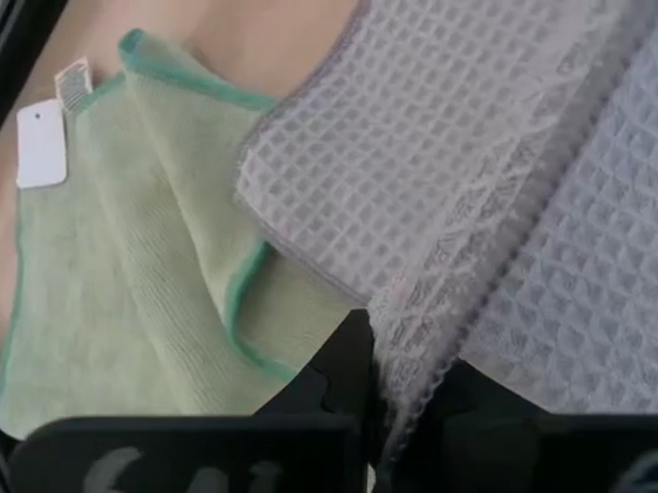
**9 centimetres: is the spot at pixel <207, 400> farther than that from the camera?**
yes

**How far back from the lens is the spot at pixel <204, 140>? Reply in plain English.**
Maybe 19.0 centimetres.

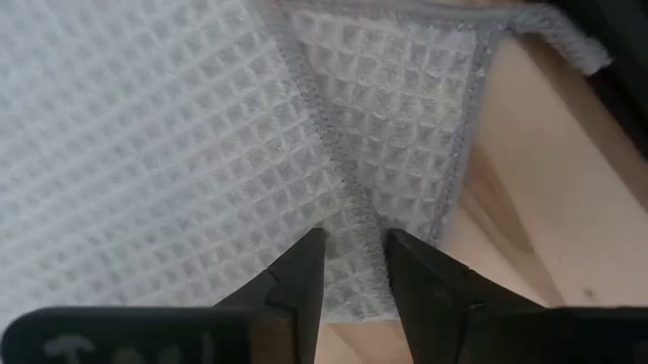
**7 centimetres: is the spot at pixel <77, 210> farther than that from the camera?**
yes

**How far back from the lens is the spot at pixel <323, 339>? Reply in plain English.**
Maybe 11.8 centimetres.

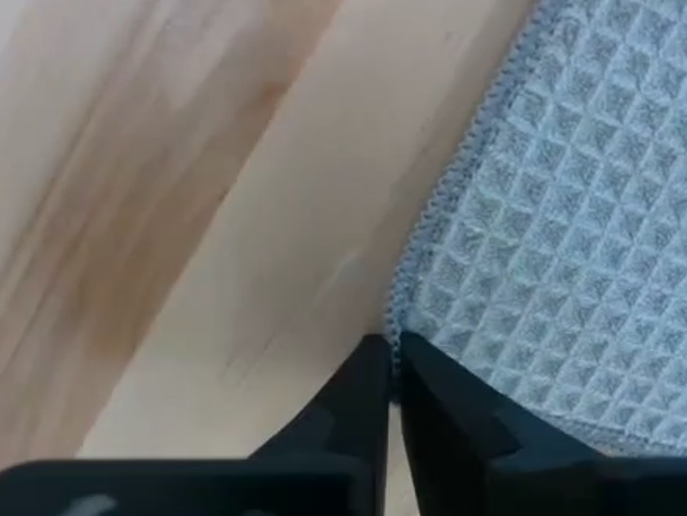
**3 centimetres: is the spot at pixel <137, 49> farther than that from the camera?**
yes

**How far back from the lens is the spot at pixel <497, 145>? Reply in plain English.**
Maybe 9.3 centimetres.

